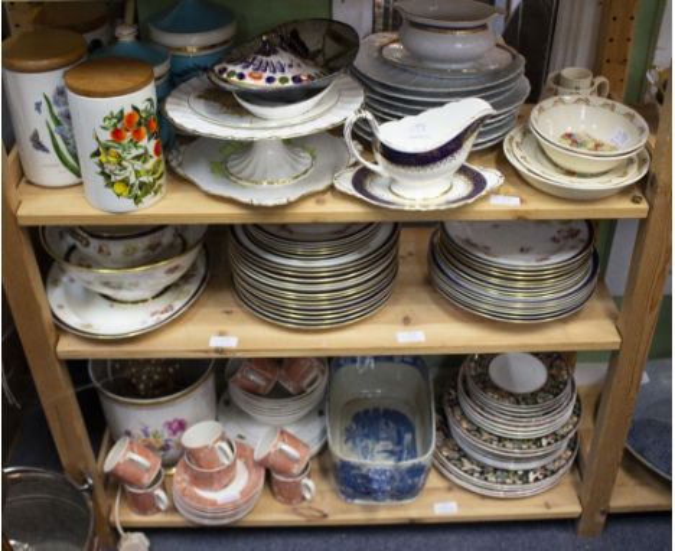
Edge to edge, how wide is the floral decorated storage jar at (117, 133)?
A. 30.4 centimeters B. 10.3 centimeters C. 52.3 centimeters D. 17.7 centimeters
B
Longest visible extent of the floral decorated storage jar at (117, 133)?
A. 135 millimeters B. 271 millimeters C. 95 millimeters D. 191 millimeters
D
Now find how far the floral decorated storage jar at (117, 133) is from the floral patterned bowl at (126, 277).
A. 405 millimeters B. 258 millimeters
B
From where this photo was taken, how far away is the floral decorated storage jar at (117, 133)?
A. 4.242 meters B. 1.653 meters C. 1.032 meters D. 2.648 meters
B
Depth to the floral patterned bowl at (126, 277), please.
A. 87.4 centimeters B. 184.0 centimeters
B
